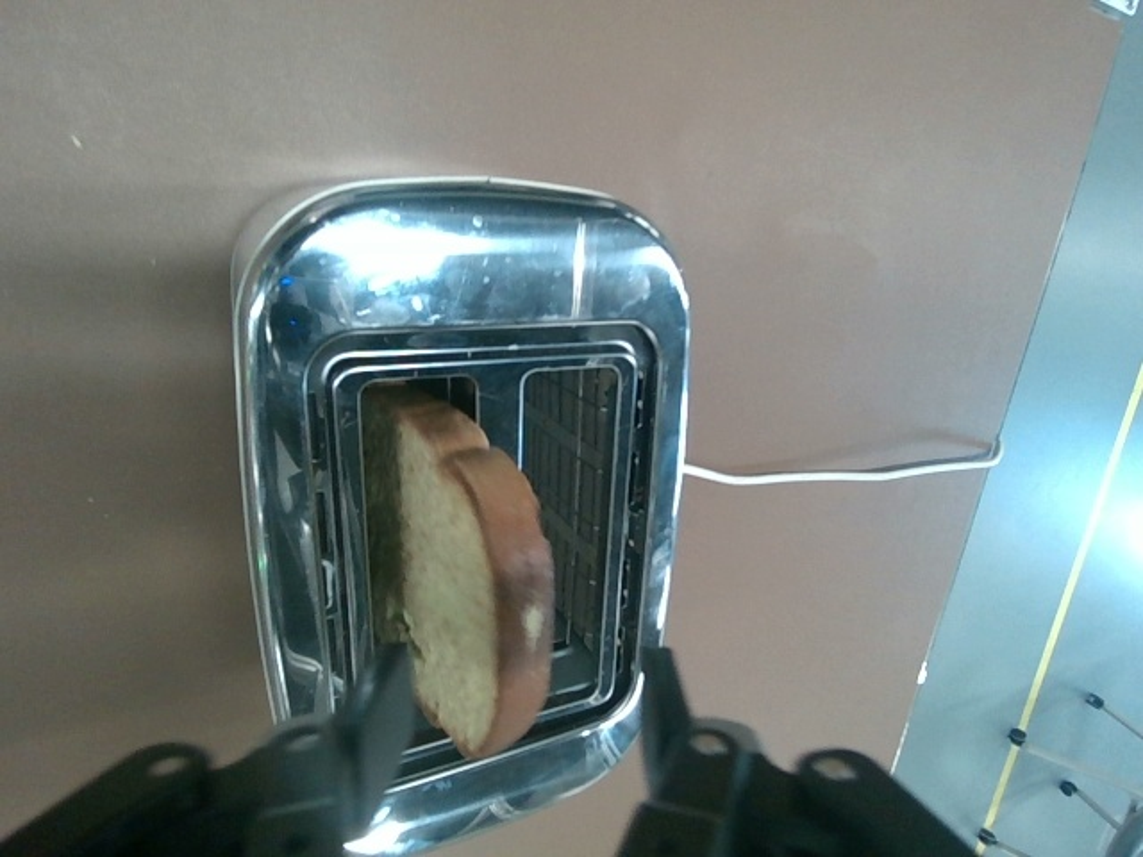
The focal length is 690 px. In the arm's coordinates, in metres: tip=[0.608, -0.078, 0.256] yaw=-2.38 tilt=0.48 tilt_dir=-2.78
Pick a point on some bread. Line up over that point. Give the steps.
Bread: at (458, 545)
Spot straight below the gripper: (479, 606)
Error right in the image ≈ -0.002 m
Error up in the image ≈ 0.015 m
Image right, in the arm's axes = (cos(yaw), sin(yaw)) = (cos(-2.38), sin(-2.38)) = (-0.724, -0.690)
Image up, in the arm's axes = (-sin(yaw), cos(yaw)) = (0.690, -0.724)
Move = error right · image right + error up · image up = -0.002 · (-0.724, -0.690) + 0.015 · (0.690, -0.724) = (0.012, -0.009) m
Target = tip + move = (0.608, -0.078) + (0.012, -0.009) = (0.620, -0.087) m
Distance to move = √(0.012² + (-0.009)²) = 0.015 m
Lined up before moving (within 0.02 m)? 0.015 < 0.02, so yes
